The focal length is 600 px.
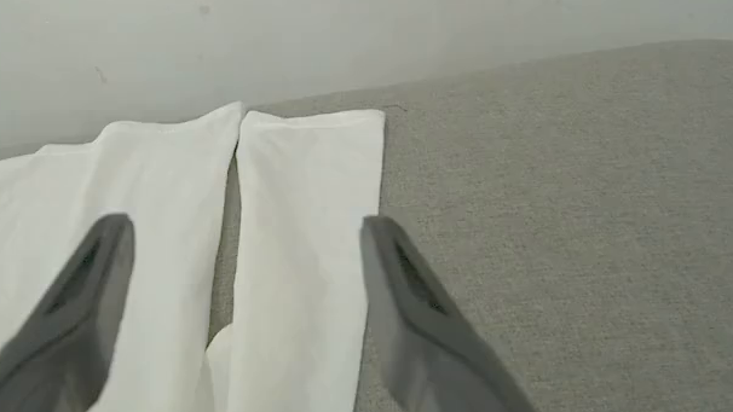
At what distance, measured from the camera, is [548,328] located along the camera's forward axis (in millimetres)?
282

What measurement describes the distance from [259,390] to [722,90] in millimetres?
357

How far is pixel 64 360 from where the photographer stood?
76 millimetres

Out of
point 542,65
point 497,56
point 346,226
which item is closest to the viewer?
point 346,226

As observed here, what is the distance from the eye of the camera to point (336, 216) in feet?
1.125

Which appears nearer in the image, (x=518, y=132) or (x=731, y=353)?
(x=731, y=353)

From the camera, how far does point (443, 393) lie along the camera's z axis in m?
0.083

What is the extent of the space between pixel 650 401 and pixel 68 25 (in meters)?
0.539

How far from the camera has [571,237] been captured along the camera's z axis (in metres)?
0.323

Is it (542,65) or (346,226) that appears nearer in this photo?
(346,226)

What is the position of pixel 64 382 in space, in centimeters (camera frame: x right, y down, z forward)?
(-4.0, 2.4, 7.5)

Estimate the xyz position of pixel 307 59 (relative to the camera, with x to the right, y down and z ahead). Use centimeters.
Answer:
(-5.8, -14.4, 58.1)

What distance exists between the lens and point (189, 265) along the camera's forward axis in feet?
1.031

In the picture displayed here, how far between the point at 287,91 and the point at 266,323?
0.367 meters

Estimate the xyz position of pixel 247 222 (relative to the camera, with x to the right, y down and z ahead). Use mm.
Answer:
(-69, 10, 341)

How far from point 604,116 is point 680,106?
4.7 centimetres

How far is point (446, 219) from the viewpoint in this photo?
0.337 meters

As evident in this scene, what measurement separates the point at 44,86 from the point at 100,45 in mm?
85

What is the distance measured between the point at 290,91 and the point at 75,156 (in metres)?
0.239

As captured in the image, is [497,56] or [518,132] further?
[497,56]

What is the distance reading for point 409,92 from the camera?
466mm

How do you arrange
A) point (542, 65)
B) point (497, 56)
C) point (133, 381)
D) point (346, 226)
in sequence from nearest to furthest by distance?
point (133, 381) < point (346, 226) < point (542, 65) < point (497, 56)

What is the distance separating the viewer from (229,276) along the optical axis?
0.317m
